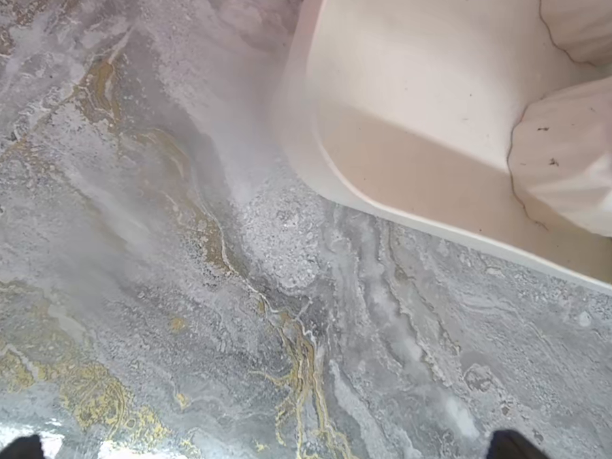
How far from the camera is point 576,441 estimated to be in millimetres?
345

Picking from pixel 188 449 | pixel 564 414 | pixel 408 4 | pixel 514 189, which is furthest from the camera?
pixel 564 414

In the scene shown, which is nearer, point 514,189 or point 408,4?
point 408,4

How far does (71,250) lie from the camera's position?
0.225m

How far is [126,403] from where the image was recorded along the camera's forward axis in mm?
239

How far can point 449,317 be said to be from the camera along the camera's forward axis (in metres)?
0.305

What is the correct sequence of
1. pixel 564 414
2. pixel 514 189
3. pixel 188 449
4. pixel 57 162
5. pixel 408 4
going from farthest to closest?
pixel 564 414
pixel 514 189
pixel 408 4
pixel 188 449
pixel 57 162

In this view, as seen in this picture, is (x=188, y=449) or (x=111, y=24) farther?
(x=188, y=449)

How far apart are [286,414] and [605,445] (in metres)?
0.241

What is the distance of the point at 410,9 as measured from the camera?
0.280 metres

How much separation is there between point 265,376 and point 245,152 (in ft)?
0.391

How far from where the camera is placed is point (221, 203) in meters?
0.250

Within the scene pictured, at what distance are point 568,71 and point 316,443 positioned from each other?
0.284 metres

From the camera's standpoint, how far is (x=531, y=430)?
0.331 m

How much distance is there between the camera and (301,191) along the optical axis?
266 millimetres

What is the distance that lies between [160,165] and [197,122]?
0.098 ft

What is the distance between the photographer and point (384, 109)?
278 mm

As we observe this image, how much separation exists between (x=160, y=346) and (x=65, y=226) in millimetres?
77

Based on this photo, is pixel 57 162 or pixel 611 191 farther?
pixel 611 191

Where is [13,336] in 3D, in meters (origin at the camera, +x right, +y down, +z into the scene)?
(-0.145, 0.049, 0.219)

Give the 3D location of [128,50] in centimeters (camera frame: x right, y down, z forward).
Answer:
(-9.4, -8.8, 22.9)

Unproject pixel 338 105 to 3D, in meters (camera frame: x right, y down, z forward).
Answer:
(0.018, -0.068, 0.267)

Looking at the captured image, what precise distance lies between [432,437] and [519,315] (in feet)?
0.311
